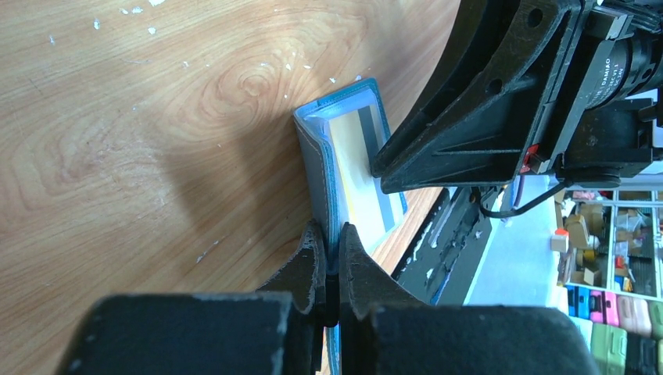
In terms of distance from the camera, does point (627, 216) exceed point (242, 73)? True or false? True
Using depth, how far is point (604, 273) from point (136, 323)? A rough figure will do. 496 cm or so.
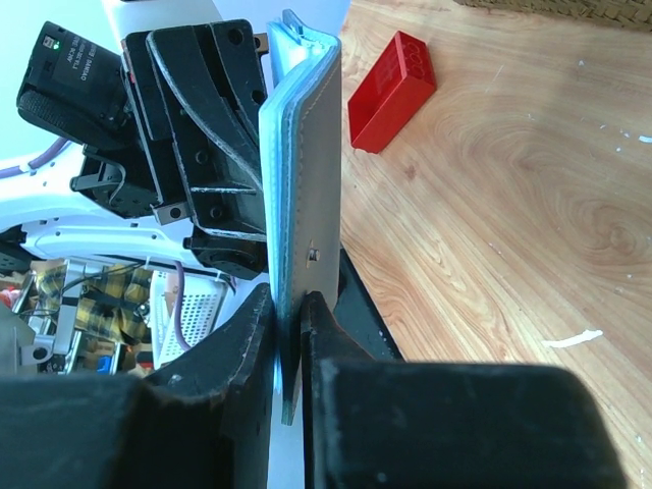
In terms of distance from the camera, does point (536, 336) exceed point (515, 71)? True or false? False
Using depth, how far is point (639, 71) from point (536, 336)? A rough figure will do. 15 cm or so.
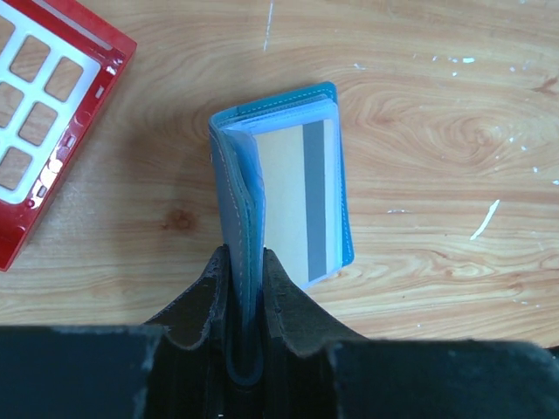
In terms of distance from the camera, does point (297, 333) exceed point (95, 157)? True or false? False
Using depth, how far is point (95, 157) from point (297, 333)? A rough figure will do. 13 cm or so.
